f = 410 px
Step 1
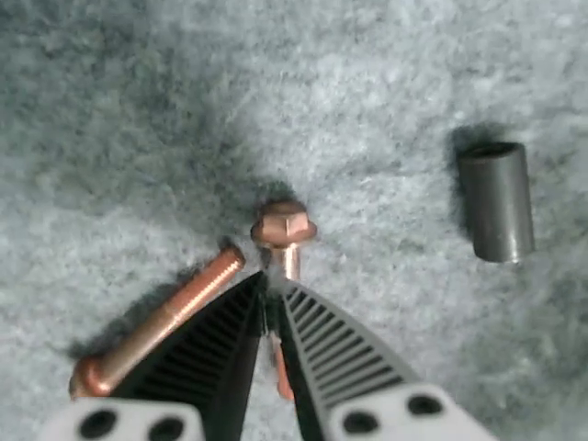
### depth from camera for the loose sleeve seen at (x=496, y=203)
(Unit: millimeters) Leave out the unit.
123

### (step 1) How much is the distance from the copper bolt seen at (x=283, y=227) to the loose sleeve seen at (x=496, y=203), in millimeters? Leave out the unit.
63

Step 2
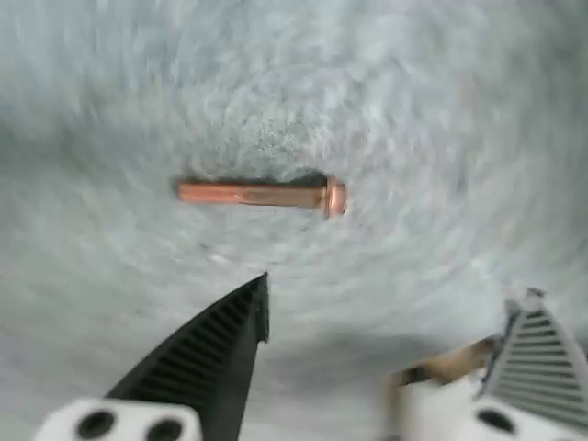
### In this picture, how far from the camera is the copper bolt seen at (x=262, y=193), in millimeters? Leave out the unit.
184

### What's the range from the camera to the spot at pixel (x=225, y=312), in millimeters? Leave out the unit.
112

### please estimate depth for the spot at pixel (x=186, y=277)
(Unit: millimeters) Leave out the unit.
211

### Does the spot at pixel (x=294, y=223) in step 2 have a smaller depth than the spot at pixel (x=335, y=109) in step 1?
no

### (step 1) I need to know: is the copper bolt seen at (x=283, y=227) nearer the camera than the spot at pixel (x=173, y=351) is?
no

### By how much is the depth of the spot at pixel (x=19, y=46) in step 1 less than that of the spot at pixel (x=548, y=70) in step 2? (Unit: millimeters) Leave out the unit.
51

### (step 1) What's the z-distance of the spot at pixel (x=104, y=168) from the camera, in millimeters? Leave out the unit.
127

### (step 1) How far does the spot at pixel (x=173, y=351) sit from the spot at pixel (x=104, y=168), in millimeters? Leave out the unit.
64

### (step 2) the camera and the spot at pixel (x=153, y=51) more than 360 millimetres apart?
no

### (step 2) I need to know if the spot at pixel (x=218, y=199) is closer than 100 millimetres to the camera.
no

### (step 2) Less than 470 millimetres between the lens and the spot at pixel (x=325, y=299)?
yes

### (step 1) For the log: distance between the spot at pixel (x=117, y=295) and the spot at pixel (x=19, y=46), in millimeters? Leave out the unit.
80

